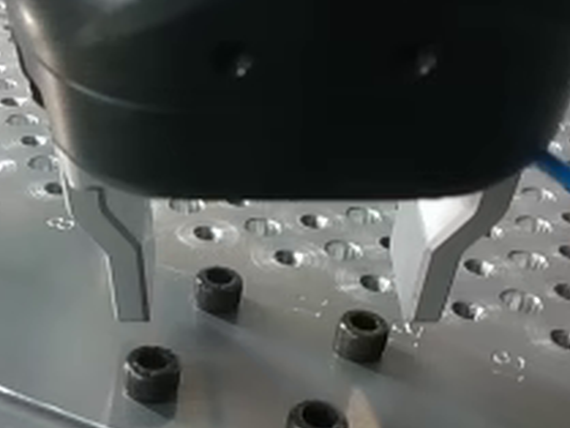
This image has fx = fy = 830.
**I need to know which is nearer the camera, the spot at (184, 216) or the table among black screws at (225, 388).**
the table among black screws at (225, 388)

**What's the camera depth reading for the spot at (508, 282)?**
191 mm

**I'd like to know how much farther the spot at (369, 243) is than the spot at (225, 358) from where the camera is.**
47 mm

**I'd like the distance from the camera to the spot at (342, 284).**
180 mm

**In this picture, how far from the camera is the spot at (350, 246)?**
195 mm

